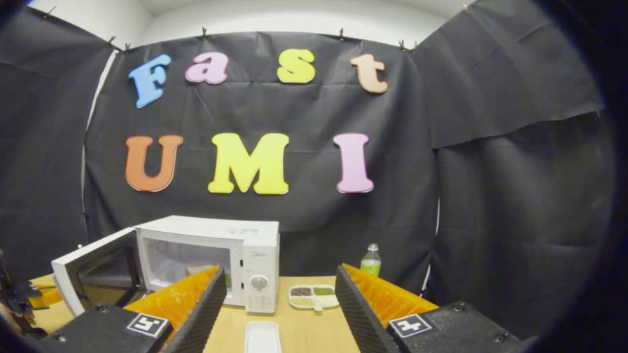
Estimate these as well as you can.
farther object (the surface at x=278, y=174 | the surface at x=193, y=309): the surface at x=278, y=174
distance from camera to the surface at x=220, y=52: 90 cm
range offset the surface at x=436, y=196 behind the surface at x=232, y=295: 45 cm
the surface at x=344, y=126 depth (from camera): 100 cm
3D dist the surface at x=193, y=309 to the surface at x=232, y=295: 55 cm
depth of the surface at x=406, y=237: 94 cm
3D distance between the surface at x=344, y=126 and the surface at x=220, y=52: 75 cm
